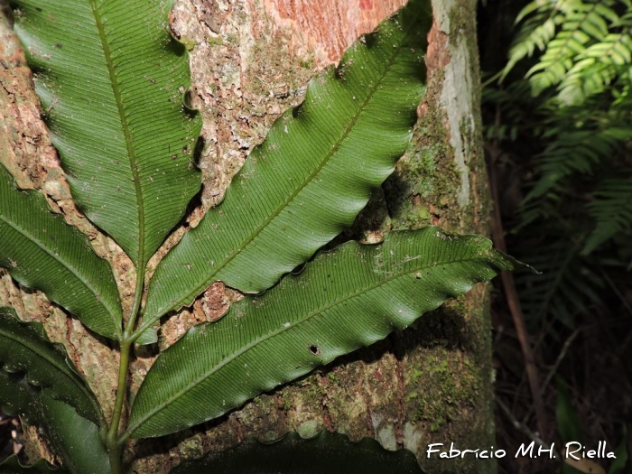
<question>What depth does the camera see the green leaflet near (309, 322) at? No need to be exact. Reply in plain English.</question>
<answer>In camera coordinates, the green leaflet near (309, 322) has a depth of 288 millimeters.</answer>
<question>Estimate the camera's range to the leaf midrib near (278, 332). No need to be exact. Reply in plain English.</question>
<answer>The range from the camera to the leaf midrib near (278, 332) is 286 millimeters.</answer>
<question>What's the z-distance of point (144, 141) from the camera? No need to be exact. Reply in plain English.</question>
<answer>The depth at point (144, 141) is 273 millimeters.</answer>
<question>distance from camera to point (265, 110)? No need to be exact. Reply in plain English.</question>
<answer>Point (265, 110) is at a depth of 299 millimeters.</answer>
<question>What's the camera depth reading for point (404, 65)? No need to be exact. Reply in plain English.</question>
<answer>From the viewpoint of this photo, point (404, 65) is 262 millimeters away.</answer>
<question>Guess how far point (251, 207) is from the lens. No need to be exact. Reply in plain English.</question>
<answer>Point (251, 207) sits 283 millimeters from the camera.</answer>
